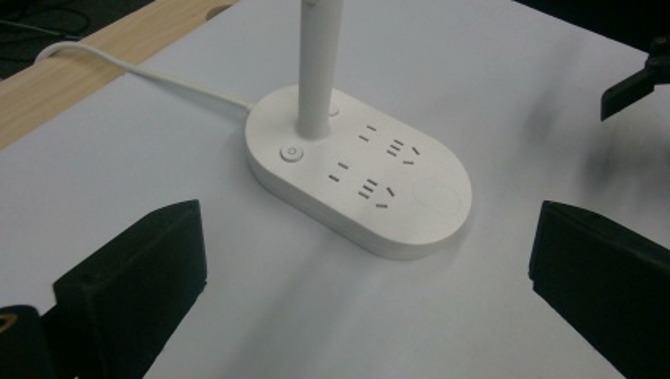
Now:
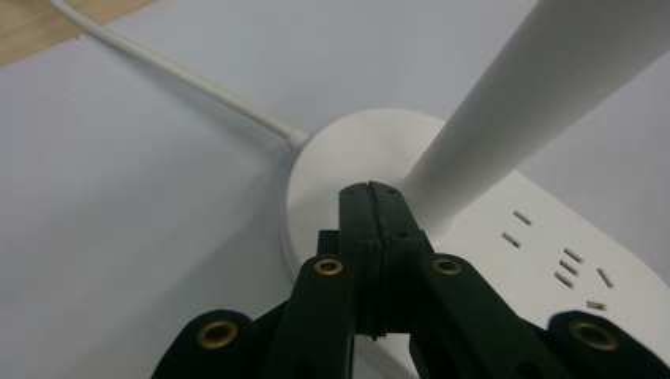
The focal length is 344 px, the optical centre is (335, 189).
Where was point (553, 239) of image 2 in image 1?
[388, 135]
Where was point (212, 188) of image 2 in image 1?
[209, 141]
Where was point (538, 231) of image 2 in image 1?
[379, 133]
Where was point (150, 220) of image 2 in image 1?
[179, 159]
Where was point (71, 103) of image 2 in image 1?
[128, 109]
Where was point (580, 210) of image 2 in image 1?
[430, 129]
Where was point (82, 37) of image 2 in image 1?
[127, 74]
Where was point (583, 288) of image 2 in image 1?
[402, 155]
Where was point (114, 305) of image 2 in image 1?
[168, 197]
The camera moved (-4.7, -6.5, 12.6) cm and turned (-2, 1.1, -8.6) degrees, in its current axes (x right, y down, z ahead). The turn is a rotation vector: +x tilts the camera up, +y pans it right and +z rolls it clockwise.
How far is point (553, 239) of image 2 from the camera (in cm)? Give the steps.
Match in image 1: (388, 135)
Lens distortion: small
Corrected for the turn = (388, 135) rotated by (2, -1.1, 8.6) degrees = (390, 131)
Parallax in x = 390 - 553 = -163 px
Pixels from centre = 390 - 335 = 55 px
Depth = (focal length * move right - pixels from centre * move ahead) / parallax = (344 * (-4.7) - 55 * 12.6) / (-163) = (-1616.8 - 693) / (-163) = -2309.8 / (-163) = 14.2 cm
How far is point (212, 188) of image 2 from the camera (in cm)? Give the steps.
Match in image 1: (209, 141)
Lens distortion: small
Corrected for the turn = (209, 141) rotated by (2, -1.1, 8.6) degrees = (210, 109)
Parallax in y = 109 - 188 = -79 px
Pixels from centre = 109 - 189 = -80 px
Depth = (focal length * move down - pixels from centre * move ahead) / parallax = (344 * (-6.5) - (-80) * 12.6) / (-79) = (-2236 - (-1008)) / (-79) = -1228 / (-79) = 15.5 cm
